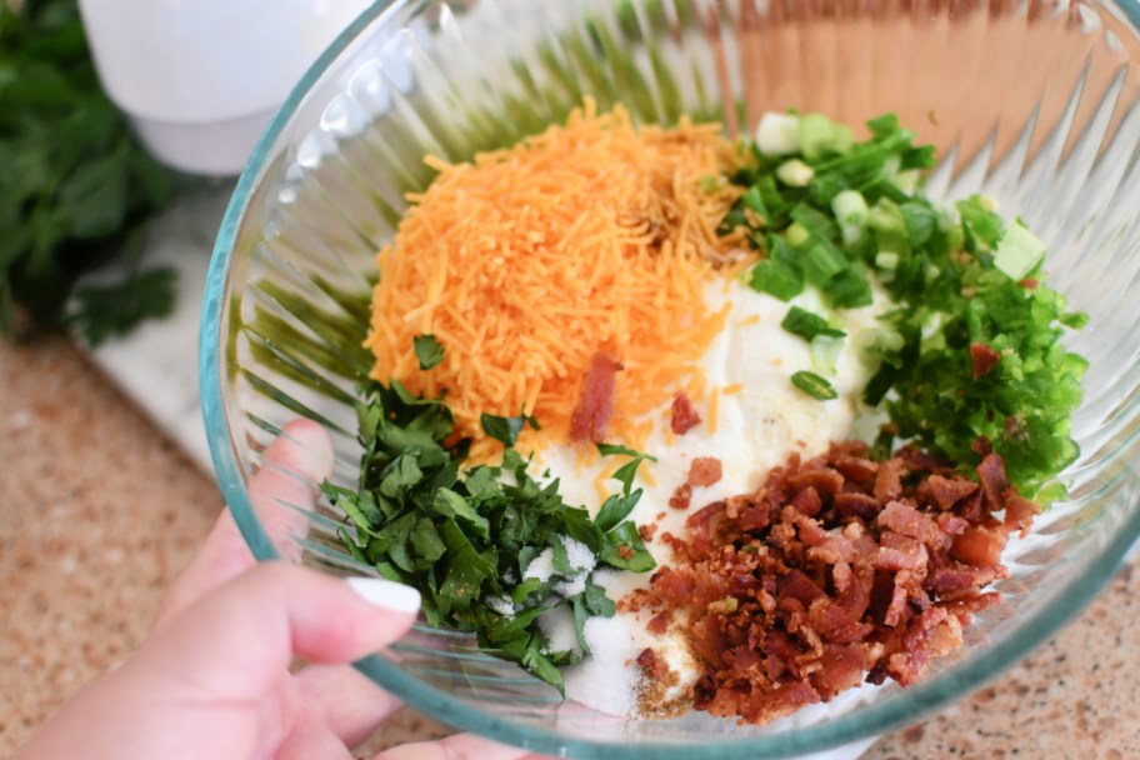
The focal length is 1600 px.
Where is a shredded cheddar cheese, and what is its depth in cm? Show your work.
Location: (560, 274)
Endpoints: (373, 375), (733, 165)
Size in pixels = sqrt((733 - 373)**2 + (375 - 165)**2) = 417 px
True size ~ 10.3 cm
Depth = focal length * true size / size in pixels = 1600 * 10.3 / 417 = 39.5 cm
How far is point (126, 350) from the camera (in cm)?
49.1
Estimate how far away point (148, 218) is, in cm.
51.2
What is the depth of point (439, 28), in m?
0.437
